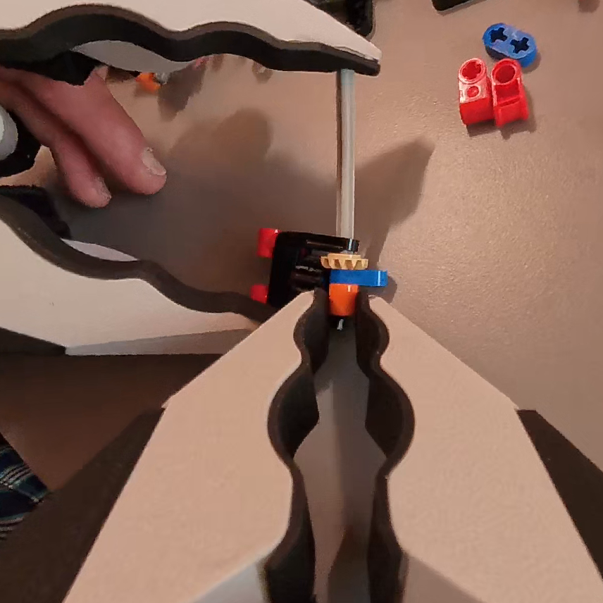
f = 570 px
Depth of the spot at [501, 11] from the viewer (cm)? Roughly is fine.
16 cm.
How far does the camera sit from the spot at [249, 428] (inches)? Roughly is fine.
3 in.
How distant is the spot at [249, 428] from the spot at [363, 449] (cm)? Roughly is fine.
6 cm.
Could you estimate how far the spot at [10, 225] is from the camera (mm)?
133 mm.
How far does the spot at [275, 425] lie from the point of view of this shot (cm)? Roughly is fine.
9 cm.
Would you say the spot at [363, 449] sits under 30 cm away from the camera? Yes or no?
Yes.
